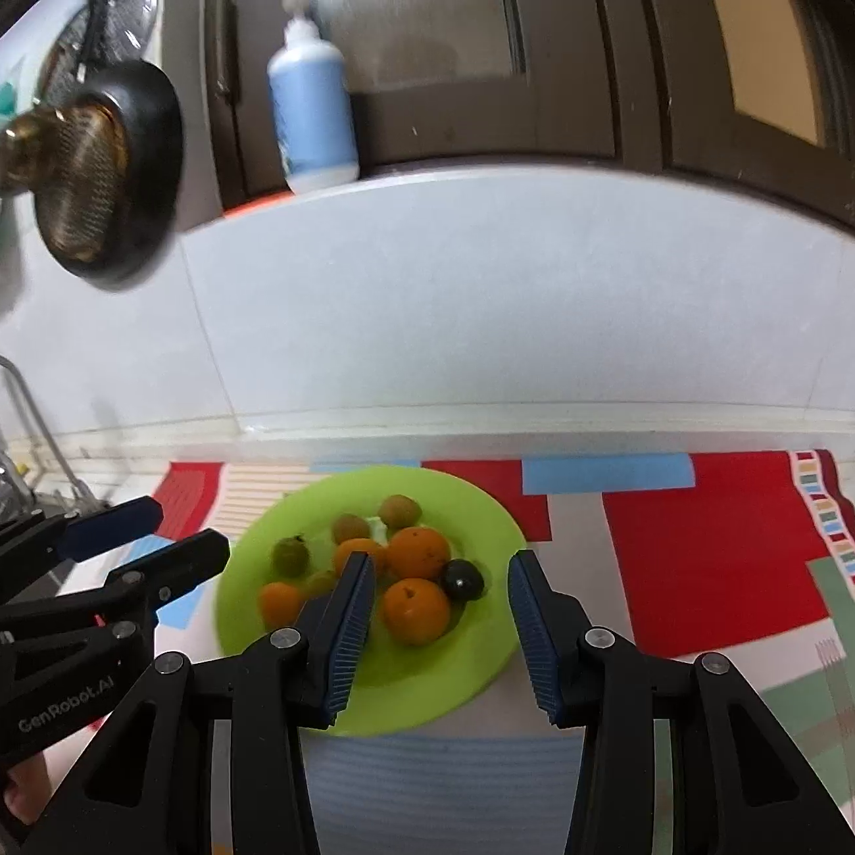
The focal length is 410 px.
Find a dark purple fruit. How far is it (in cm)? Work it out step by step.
Position in the image: (462, 583)
Endpoints: (440, 580), (483, 580)
Size in pixels = 483 - 440 = 43 px
Real size ~ 2.6 cm
Distance from the camera = focal length * real size / size in pixels = 410 * 2.6 / 43 = 24.8 cm
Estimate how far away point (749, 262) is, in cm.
22.5
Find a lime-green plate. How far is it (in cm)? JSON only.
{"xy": [404, 686], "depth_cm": 19.9}
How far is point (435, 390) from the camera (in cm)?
33.2
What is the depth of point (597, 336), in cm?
28.7
